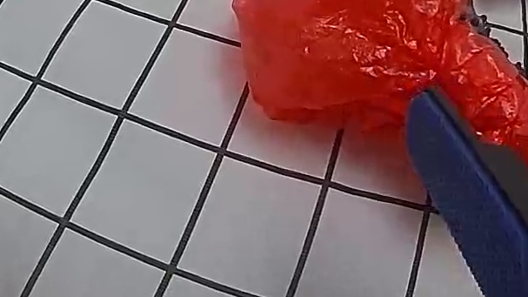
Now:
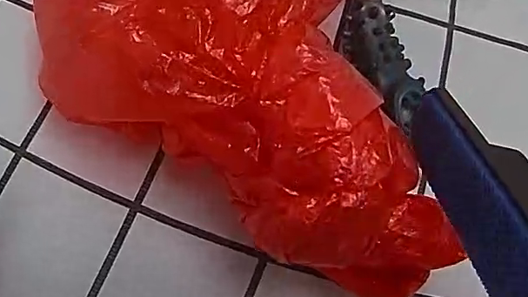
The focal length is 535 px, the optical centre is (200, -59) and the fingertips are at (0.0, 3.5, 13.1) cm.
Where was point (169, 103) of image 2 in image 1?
[380, 83]
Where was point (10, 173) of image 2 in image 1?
[217, 166]
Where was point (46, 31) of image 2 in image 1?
[253, 43]
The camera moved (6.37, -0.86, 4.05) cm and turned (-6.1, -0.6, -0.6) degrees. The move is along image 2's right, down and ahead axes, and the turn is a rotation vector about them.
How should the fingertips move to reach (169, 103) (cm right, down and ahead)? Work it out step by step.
Same point in image 1: (380, 83)
Lens distortion: too large to triangulate
Depth ≈ 11.5 cm
Right of the camera = (x - centre x) · depth / focal length = (169 - 200) · 11.5 / 535 = -0.7 cm
Down from the camera = (y - centre y) · depth / focal length = (103 - (-59)) · 11.5 / 535 = 3.5 cm
From the fingertips = (right, down, depth) - fingertips = (-0.7, 3.5, 11.5) - (0.0, 3.5, 13.1) = (-0.7, 0.0, -1.6) cm
Would the fingertips close on that exact spot? yes
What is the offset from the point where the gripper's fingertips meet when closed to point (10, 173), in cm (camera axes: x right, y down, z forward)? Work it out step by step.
Same point in image 1: (217, 166)
Lens distortion: too large to triangulate
Depth ≈ 14.3 cm
Right of the camera ≈ -5.7 cm
Down from the camera ≈ 7.0 cm
From the fingertips = (right, down, depth) - fingertips = (-5.7, 7.0, 14.3) - (0.0, 3.5, 13.1) = (-5.7, 3.5, 1.2) cm
Would the fingertips close on that exact spot? no
